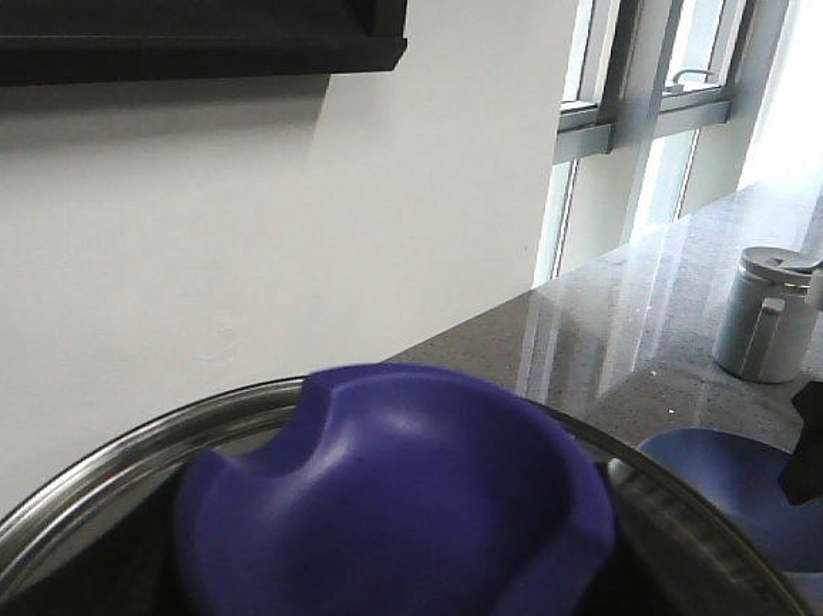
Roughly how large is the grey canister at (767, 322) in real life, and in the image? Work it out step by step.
True span ≈ 14.4 cm
Opposite edges: (751, 381), (789, 251)
Span in pixels = √((789 − 751)² + (381 − 251)²) = 135 px
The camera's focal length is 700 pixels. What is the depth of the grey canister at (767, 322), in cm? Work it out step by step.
Distance from the camera = focal length × true span ÷ span in pixels = 700 × 14.4 ÷ 135 = 74.7 cm
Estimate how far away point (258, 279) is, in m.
0.56
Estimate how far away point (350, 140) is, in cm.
59.1
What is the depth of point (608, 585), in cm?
8.1
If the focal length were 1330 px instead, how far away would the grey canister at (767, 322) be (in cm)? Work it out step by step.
Distance from the camera = focal length × true span ÷ span in pixels = 1330 × 14.4 ÷ 135 = 141.9 cm
